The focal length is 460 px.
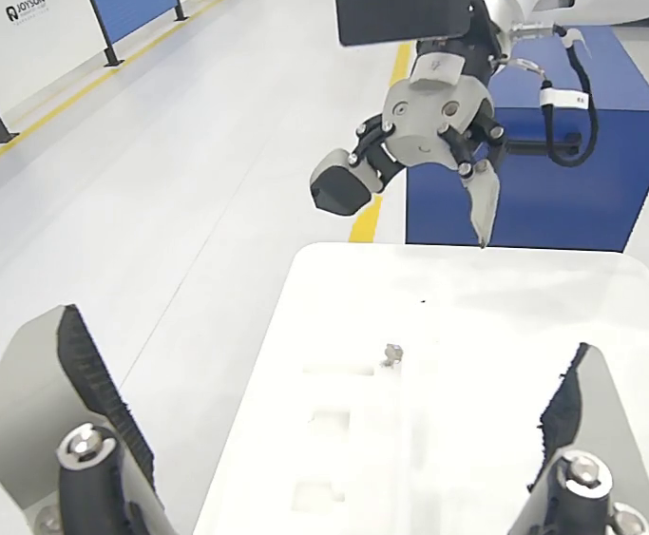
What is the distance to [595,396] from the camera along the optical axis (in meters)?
0.095

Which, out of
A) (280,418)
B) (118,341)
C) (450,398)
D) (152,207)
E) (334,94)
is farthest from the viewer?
(334,94)

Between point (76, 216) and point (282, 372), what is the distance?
2.076 metres

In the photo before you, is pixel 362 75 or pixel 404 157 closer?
pixel 404 157

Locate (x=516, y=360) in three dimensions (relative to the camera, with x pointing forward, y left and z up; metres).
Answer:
(0.610, -0.266, -0.128)

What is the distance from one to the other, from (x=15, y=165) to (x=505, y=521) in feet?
10.705

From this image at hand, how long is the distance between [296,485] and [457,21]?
0.439m

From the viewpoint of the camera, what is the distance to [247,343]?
149.9cm

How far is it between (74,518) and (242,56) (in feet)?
14.098

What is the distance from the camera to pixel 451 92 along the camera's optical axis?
1.041ft

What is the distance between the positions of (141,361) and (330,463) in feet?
3.896

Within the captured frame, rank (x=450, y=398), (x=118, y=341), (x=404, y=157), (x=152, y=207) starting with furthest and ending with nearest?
(x=152, y=207), (x=118, y=341), (x=450, y=398), (x=404, y=157)

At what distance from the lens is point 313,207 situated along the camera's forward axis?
82.05 inches

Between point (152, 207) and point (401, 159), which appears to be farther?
point (152, 207)

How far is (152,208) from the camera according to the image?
2233 mm

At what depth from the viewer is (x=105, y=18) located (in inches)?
161.83

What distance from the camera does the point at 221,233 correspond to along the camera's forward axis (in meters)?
2.007

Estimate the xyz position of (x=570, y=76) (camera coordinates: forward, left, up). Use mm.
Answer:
(818, -435, 338)

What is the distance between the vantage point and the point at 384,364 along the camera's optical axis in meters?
0.586

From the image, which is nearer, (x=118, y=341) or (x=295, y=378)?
(x=295, y=378)

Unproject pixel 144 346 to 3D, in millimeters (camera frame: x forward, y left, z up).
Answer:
(1548, 616, -269)

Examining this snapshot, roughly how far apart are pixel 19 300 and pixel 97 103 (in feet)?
7.204

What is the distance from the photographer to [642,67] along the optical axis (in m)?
3.031
